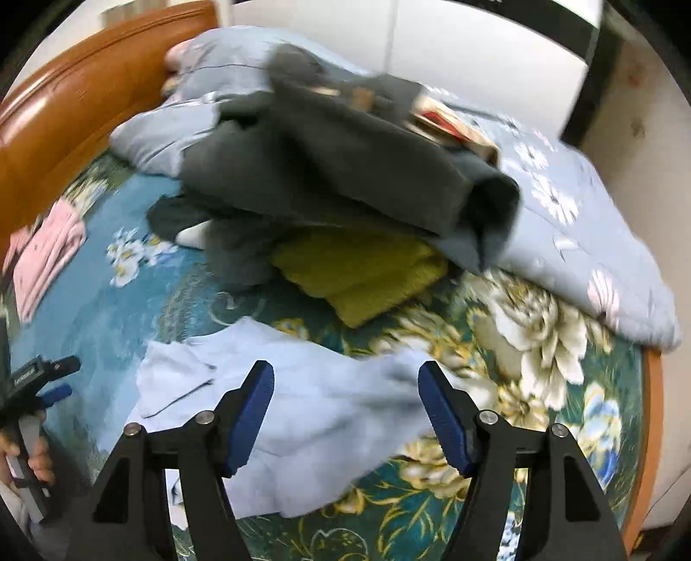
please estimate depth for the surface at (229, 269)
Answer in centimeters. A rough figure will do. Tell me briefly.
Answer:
Around 26 cm.
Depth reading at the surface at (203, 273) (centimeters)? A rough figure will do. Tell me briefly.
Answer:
Around 35 cm.
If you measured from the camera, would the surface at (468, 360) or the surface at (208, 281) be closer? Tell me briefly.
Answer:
The surface at (468, 360) sits closer.
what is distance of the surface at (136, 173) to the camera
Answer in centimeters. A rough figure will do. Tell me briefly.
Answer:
49 cm from the camera.
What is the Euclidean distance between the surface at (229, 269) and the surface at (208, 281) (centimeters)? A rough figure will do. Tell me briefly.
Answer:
About 11 cm apart.
